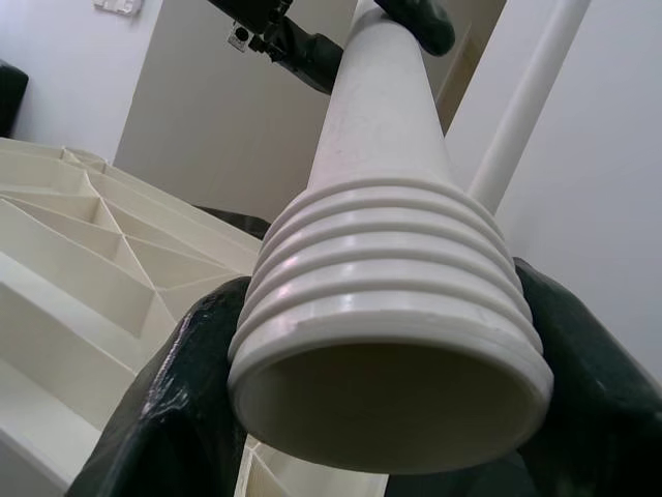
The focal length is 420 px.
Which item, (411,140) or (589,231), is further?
(589,231)

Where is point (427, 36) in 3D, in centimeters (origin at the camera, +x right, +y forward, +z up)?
(4.0, 17.4, 8.8)

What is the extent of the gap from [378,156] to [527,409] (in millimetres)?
47

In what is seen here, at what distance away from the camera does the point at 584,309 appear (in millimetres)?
68

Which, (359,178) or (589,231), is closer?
(359,178)

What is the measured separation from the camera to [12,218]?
20.9cm

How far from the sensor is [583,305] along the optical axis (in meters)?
0.069

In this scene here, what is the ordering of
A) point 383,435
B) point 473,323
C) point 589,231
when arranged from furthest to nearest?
point 589,231 > point 383,435 > point 473,323

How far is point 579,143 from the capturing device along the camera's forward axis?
0.500 m

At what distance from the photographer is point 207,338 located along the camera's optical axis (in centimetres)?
6.7

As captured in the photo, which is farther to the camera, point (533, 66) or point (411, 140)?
point (533, 66)

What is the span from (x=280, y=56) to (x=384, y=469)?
21.8 centimetres

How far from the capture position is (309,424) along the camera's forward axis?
0.072 metres

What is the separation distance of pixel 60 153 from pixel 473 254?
1.517 feet

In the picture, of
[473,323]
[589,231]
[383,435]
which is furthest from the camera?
[589,231]

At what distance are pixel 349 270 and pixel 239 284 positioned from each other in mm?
31

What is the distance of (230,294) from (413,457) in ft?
0.142

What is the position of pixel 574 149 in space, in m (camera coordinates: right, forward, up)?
(0.294, 0.501, 0.116)

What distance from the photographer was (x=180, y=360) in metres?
0.063

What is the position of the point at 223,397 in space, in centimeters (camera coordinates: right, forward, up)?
(-1.6, 6.2, -2.3)

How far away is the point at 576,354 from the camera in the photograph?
0.197 feet

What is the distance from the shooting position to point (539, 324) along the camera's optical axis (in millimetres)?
68

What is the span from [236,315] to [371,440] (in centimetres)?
3.3
